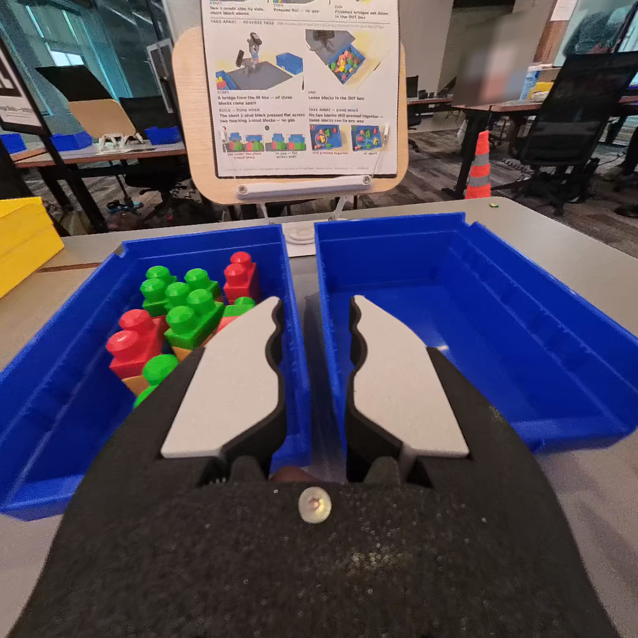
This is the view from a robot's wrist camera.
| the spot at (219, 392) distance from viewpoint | 0.08 metres |
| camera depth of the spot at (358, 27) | 0.39 metres |
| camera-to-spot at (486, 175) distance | 1.66 metres |
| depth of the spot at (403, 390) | 0.08 metres |
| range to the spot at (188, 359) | 0.09 metres |
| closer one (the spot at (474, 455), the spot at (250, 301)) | The spot at (474, 455) |
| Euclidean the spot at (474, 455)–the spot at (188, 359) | 0.08 metres |
